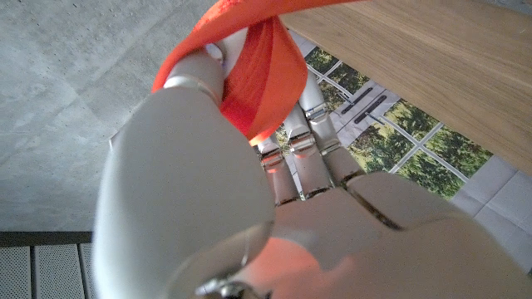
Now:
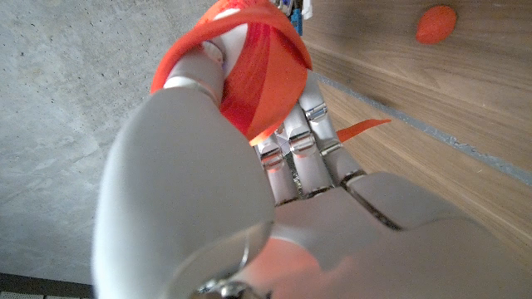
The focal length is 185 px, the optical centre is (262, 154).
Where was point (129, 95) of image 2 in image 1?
[91, 22]
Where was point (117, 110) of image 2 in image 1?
[84, 45]
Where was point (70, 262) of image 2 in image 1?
[90, 214]
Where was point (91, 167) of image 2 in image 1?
[77, 119]
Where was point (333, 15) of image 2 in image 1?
out of view
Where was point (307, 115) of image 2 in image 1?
moved
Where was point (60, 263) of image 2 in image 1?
[81, 217]
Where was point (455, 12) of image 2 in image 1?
out of view
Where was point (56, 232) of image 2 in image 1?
[66, 189]
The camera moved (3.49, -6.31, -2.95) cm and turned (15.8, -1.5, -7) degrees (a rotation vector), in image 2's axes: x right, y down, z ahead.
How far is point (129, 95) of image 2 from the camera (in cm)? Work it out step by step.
In image 1: (91, 22)
Lens distortion: small, but non-square pixels can throw off triangulation
Depth by eye ≈ 78.6 cm
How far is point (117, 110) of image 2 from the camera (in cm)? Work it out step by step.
In image 1: (84, 45)
Lens distortion: small, but non-square pixels can throw off triangulation
Depth by eye ≈ 79.5 cm
